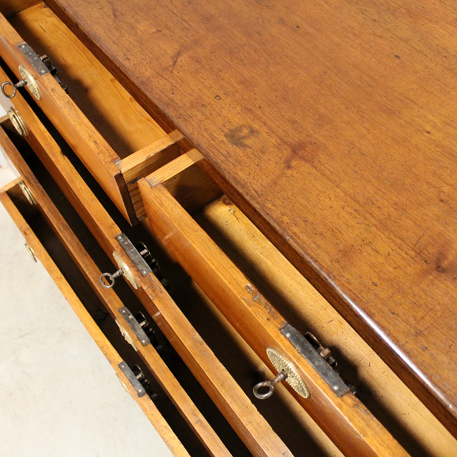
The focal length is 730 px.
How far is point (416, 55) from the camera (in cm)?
80.3
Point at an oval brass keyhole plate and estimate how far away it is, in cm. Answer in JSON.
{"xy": [289, 371], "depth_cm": 70.4}
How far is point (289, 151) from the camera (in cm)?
73.2
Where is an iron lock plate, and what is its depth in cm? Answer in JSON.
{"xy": [315, 359], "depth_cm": 68.2}
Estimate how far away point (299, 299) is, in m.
0.860
